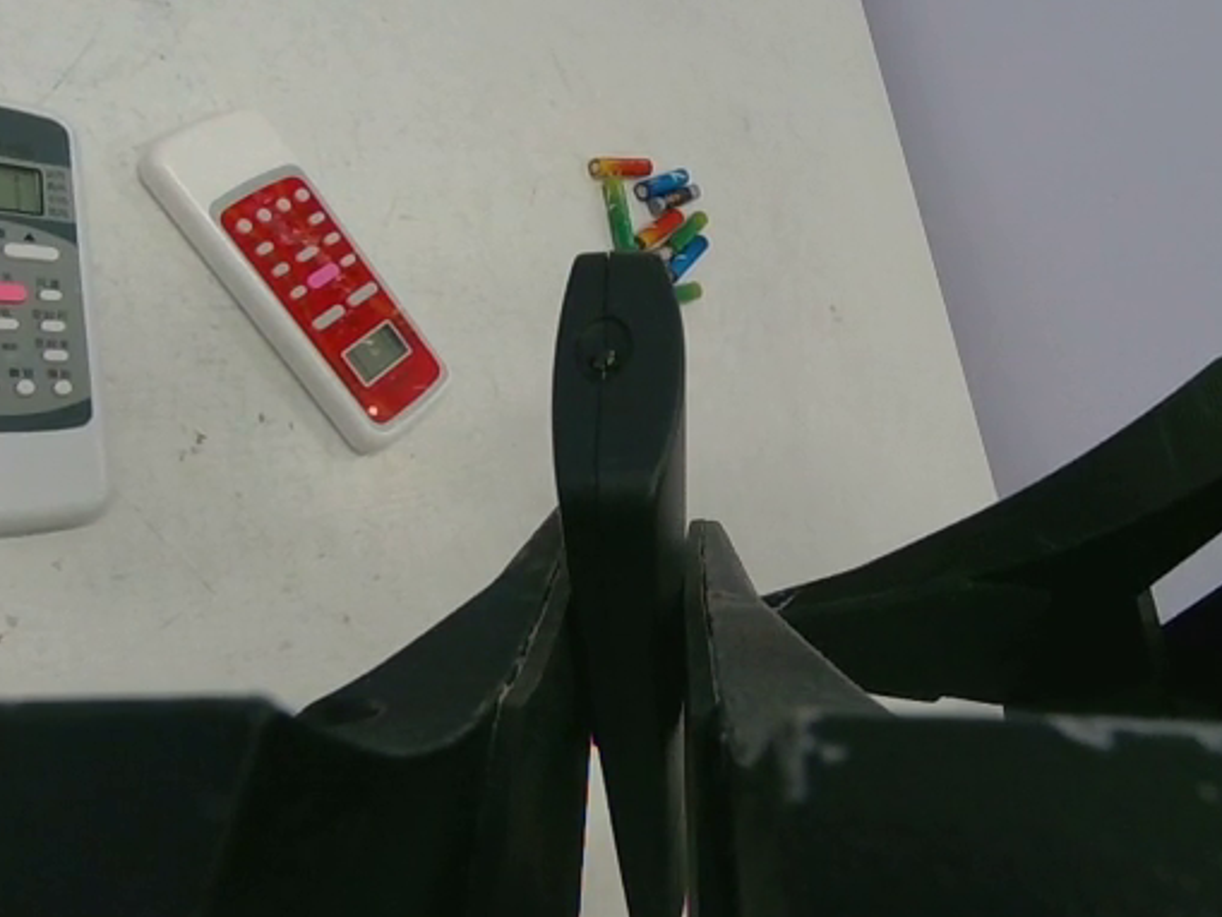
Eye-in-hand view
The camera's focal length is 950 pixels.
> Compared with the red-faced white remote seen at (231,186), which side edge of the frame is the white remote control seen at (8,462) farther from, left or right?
right
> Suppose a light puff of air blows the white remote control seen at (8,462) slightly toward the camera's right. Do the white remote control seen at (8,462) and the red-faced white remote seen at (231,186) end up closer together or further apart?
closer together
